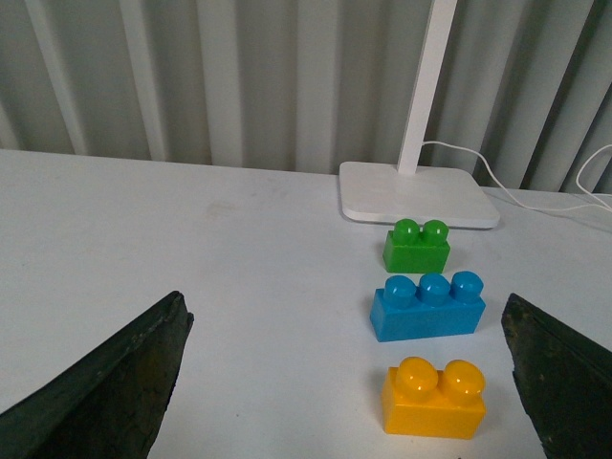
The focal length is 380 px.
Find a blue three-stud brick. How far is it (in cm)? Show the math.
Position in the image: (427, 305)
Edge pixels: (371, 310), (482, 300)
Size in pixels = √((482 − 371)² + (310 − 300)²) = 111 px
Actual size ≈ 9.9 cm
Depth = focal length × actual size / size in pixels = 380 × 9.9 / 111 = 33.9 cm
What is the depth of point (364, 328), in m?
0.358
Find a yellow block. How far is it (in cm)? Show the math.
Position in the image: (435, 398)
Edge pixels: (382, 394), (483, 401)
Size in pixels = √((483 − 382)² + (401 − 394)²) = 101 px
Actual size ≈ 6.7 cm
Depth = focal length × actual size / size in pixels = 380 × 6.7 / 101 = 25.2 cm
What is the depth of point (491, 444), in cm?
26.9
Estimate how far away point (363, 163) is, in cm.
63.9
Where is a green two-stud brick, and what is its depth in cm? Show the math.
Position in the image: (418, 246)
Edge pixels: (386, 245), (450, 247)
Size in pixels = √((450 − 386)² + (247 − 245)²) = 64 px
Actual size ≈ 6.7 cm
Depth = focal length × actual size / size in pixels = 380 × 6.7 / 64 = 39.8 cm
